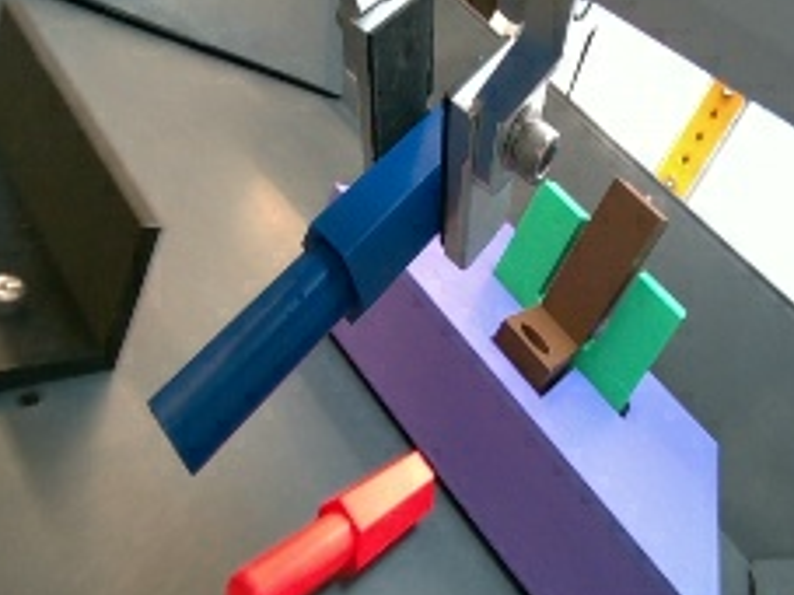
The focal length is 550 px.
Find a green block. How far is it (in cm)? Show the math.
Pixel: (550, 222)
Edge pixels: (516, 231), (561, 258)
Size in pixels = √((561 − 516)² + (258 − 231)²) = 52 px
Physical size ≈ 3.1 cm
Distance = focal length × physical size ÷ size in pixels = 550 × 3.1 ÷ 52 = 32.8 cm
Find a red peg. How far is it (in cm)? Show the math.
Pixel: (369, 519)
Edge pixels: (313, 526), (351, 576)
Size in pixels = √((351 − 313)² + (576 − 526)²) = 63 px
Physical size ≈ 2.3 cm
Distance = focal length × physical size ÷ size in pixels = 550 × 2.3 ÷ 63 = 20.1 cm
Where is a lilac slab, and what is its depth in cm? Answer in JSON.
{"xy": [606, 519], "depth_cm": 23.0}
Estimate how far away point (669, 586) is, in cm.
21.9
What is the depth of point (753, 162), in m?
0.830
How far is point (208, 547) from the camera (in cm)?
17.5
